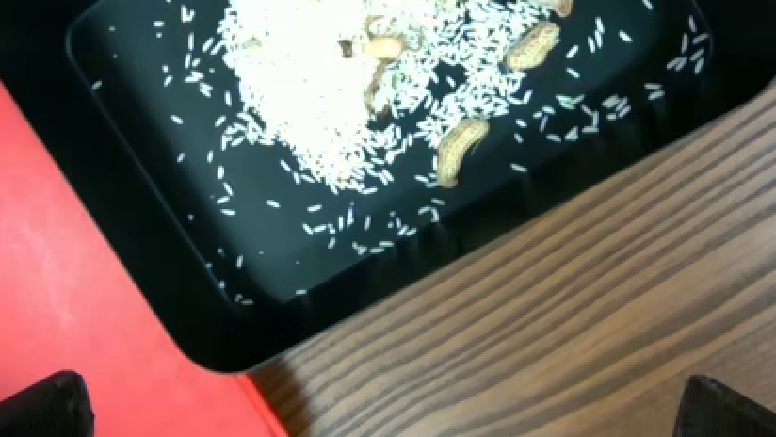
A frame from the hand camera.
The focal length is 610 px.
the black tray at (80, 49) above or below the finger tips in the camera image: Above.
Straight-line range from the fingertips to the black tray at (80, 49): 25.3 cm.
